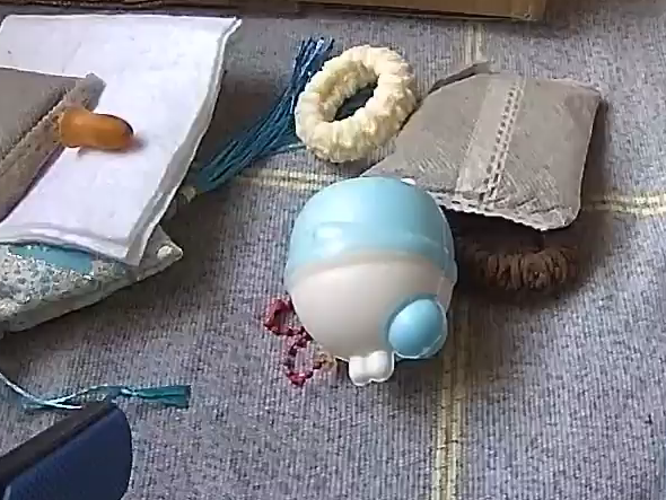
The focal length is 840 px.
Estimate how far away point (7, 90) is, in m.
0.26
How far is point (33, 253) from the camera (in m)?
0.22
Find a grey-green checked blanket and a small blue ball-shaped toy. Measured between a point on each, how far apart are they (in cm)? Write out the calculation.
Grey-green checked blanket: pixel (491, 492), depth ≈ 20.8 cm
Small blue ball-shaped toy: pixel (373, 263), depth ≈ 20.6 cm
Difference in the image plane ≈ 6.7 cm
Depth difference = 20.8 − 20.6 = 0.2 cm
Total distance = √(difference in the image plane² + depth difference²) = √(6.7² + 0.2²) = 6.7 cm
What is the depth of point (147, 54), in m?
0.27
